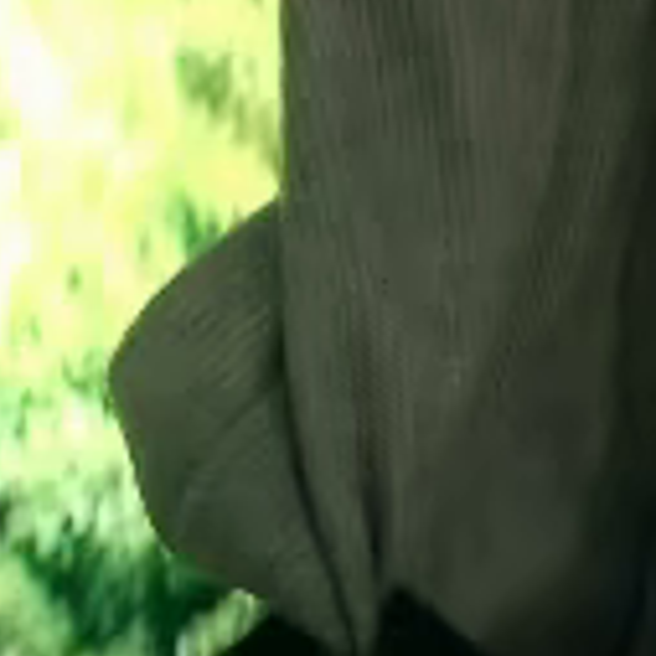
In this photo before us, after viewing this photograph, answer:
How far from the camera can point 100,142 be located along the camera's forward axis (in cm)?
17.8

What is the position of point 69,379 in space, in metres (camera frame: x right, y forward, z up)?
(-0.037, 0.177, -0.007)

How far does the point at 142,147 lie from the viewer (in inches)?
7.16

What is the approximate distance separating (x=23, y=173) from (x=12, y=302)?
0.02 m

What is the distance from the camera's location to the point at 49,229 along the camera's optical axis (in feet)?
0.57

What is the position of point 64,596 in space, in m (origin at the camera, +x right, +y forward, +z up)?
(-0.039, 0.180, -0.039)

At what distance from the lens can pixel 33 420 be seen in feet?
0.57

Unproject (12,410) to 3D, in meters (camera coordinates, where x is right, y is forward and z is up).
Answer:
(-0.044, 0.172, -0.012)

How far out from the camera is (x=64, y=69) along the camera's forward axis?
0.568 feet

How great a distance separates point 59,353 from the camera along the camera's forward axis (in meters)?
0.18

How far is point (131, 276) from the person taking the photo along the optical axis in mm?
183

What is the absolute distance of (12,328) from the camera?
17.2cm

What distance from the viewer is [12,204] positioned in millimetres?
170
